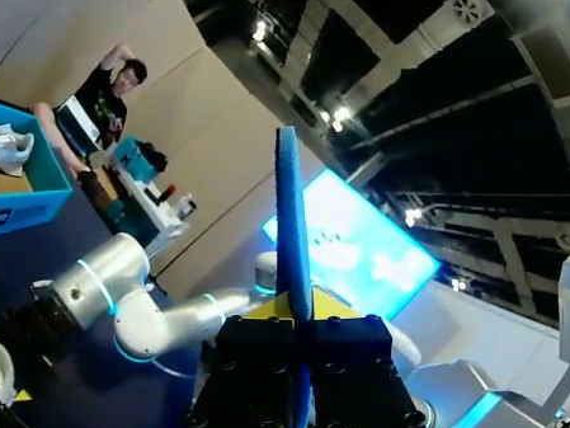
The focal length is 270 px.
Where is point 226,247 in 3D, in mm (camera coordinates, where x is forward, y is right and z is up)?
(2148, -476, -273)

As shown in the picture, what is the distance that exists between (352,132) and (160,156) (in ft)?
16.590

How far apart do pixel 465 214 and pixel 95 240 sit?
19.660 ft

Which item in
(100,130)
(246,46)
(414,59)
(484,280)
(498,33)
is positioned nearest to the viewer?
(100,130)

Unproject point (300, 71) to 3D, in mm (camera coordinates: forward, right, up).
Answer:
(5756, 319, 3370)

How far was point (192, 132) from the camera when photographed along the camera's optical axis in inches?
89.22

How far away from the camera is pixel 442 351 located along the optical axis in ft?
6.592

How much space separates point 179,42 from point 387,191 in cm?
587.5

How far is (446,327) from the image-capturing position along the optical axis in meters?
2.090

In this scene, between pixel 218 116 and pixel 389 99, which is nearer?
pixel 218 116

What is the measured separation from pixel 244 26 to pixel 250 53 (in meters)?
0.812

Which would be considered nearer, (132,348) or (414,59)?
(132,348)

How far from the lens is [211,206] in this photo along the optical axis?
2188 millimetres

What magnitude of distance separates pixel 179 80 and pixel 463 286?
7.721 m

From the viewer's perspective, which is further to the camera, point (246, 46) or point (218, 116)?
point (246, 46)

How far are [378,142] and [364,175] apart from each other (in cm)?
90.8

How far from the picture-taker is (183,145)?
7.381 feet

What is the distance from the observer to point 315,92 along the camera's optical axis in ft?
19.200

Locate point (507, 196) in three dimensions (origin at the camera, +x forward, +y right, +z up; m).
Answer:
(3.596, 3.952, 0.206)

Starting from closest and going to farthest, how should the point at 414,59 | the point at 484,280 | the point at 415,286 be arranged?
1. the point at 415,286
2. the point at 414,59
3. the point at 484,280

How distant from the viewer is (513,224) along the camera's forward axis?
379.7 cm

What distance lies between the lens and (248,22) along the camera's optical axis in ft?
17.971

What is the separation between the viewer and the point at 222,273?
6.981 ft
